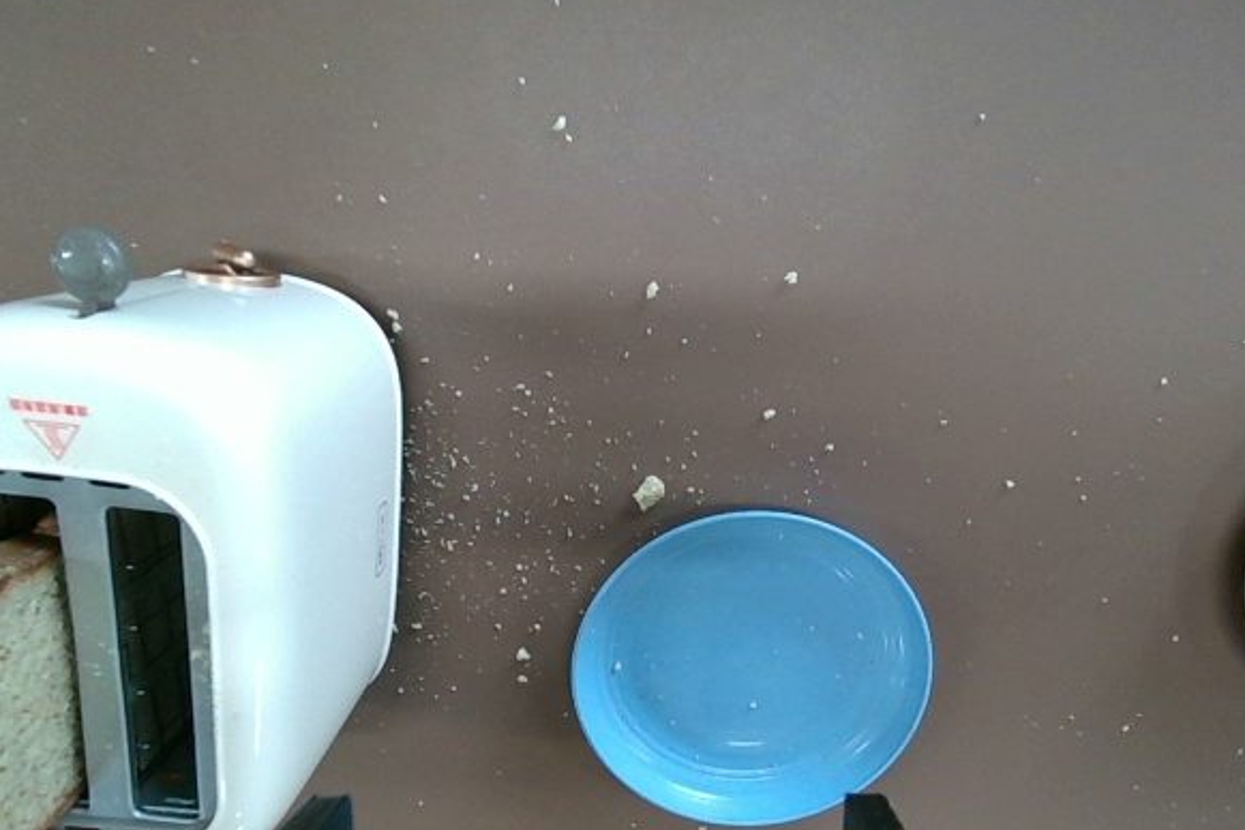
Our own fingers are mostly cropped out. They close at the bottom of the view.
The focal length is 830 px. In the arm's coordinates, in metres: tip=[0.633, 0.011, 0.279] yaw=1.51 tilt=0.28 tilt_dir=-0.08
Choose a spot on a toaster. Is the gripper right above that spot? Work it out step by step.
Toaster: at (202, 425)
Spot straight below the gripper: (635, 421)
Error right in the image ≈ -0.135 m
Error up in the image ≈ 0.046 m
Image right, in the arm's axes = (cos(yaw), sin(yaw)) = (cos(1.51), sin(1.51)) = (0.061, 0.998)
Image up, in the arm's axes = (-sin(yaw), cos(yaw)) = (-0.998, 0.061)
Move = error right × image right + error up × image up = -0.135 × (0.061, 0.998) + 0.046 × (-0.998, 0.061) = (-0.054, -0.132) m
Target = tip + move = (0.633, 0.011) + (-0.054, -0.132) = (0.579, -0.121) m
Length of the move = √((-0.054)² + (-0.132)²) = 0.143 m
Lined up (within 0.02 m)? 0.143 ≥ 0.02, so no
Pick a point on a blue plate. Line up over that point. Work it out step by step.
Blue plate: at (755, 659)
Spot straight below the gripper: (635, 421)
Error right in the image ≈ 0.065 m
Error up in the image ≈ -0.139 m
Image right, in the arm's axes = (cos(yaw), sin(yaw)) = (cos(1.51), sin(1.51)) = (0.061, 0.998)
Image up, in the arm's axes = (-sin(yaw), cos(yaw)) = (-0.998, 0.061)
Move = error right × image right + error up × image up = 0.065 × (0.061, 0.998) + (-0.139) × (-0.998, 0.061) = (0.143, 0.056) m
Target = tip + move = (0.633, 0.011) + (0.143, 0.056) = (0.776, 0.067) m
Length of the move = √(0.143² + 0.056²) = 0.154 m
Already lined up (within 0.02 m)? 0.154 ≥ 0.02, so no
